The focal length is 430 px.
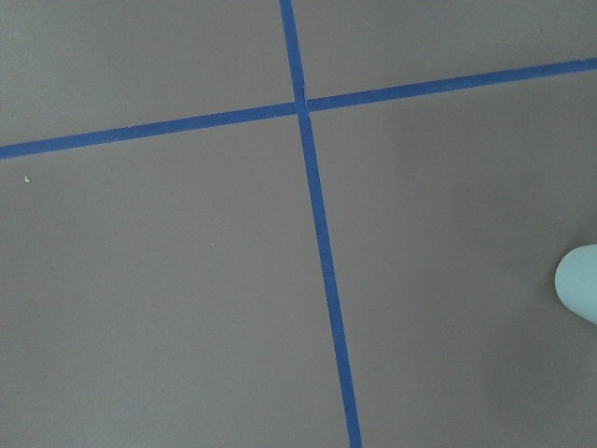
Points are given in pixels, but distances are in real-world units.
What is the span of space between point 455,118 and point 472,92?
2.5cm

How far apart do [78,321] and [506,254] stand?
0.349m

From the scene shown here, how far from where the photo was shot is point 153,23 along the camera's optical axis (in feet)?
1.127

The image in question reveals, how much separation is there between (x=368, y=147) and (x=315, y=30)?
10.3 cm

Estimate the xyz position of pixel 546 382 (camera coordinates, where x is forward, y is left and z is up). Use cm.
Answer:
(35.5, -20.4, -12.9)

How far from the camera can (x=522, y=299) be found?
1.162ft

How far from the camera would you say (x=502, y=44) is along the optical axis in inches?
13.89

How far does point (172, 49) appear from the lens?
34.4 cm

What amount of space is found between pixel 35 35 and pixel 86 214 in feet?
0.481

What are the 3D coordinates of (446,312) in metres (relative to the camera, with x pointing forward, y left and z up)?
(0.353, -0.120, -0.070)

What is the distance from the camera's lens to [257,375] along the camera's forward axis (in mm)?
349

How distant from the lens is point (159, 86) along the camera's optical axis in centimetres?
34.4

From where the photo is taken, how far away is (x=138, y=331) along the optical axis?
34.6 centimetres

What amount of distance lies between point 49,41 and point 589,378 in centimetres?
51.5

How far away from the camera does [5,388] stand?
0.344 metres

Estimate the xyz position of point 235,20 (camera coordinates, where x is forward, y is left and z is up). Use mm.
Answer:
(345, 50, 164)

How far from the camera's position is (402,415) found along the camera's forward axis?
0.353 m

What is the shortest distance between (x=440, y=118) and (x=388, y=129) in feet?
0.143
